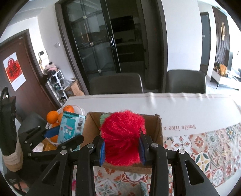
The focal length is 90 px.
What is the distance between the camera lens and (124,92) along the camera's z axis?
60.5 cm

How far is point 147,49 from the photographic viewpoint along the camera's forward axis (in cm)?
124.6

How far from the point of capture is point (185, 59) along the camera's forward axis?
1.00 m

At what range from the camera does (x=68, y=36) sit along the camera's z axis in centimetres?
106.9

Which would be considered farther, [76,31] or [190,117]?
[76,31]

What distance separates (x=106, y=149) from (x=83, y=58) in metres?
1.67

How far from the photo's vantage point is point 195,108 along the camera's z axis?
40.0cm

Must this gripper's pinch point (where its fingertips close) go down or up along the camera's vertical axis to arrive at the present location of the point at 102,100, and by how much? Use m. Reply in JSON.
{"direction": "up", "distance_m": 0.055}

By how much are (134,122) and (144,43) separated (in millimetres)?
1491

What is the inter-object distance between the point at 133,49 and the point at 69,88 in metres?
2.13

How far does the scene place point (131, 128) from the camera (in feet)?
0.32

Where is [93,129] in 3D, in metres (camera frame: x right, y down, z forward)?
(-0.108, 0.098, 0.329)

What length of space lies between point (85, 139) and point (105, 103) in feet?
1.03

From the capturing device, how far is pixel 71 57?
128.1cm

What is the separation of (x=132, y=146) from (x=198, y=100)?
580 millimetres

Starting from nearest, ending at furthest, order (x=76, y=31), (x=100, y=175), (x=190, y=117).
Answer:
(x=100, y=175) → (x=190, y=117) → (x=76, y=31)

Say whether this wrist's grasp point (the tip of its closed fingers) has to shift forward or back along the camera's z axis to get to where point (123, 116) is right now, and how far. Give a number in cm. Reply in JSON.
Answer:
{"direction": "back", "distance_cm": 2.2}

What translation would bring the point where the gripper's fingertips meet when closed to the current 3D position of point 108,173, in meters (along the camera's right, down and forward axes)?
(-0.049, 0.219, 0.138)

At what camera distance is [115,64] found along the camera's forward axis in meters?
1.38

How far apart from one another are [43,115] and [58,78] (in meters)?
0.87

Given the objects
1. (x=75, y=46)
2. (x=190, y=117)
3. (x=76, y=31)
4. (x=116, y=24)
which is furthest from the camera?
(x=116, y=24)

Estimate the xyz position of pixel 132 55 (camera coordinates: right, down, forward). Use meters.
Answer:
(0.316, -1.517, 2.608)

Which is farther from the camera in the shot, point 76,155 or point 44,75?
point 44,75

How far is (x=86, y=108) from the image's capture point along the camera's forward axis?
56.7cm

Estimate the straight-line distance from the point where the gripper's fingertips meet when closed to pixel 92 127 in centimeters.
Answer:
22.9

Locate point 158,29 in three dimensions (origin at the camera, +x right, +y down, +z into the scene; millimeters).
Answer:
(530, -1083, 945)

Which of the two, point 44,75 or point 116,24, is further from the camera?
point 116,24
